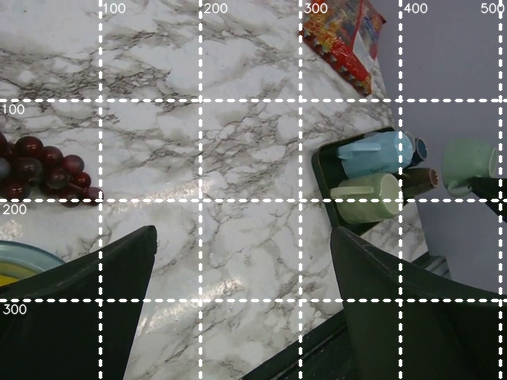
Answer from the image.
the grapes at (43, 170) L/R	left
